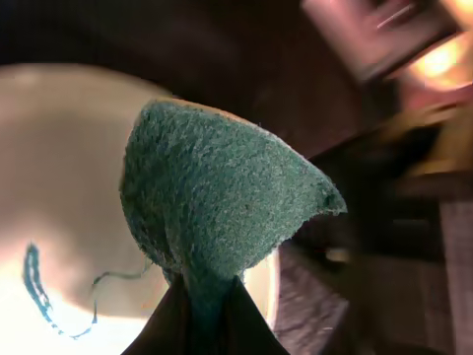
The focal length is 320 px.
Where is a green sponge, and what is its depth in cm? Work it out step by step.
Location: (222, 191)
Endpoints: (133, 131), (259, 260)
Apparent size = √((259 − 133)² + (260 − 131)²) = 180 px
Actual size ≈ 5.4 cm
Depth = focal length × actual size / apparent size = 320 × 5.4 / 180 = 9.6 cm
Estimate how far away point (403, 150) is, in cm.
10.3
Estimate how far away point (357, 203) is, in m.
0.107
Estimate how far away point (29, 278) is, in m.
0.134
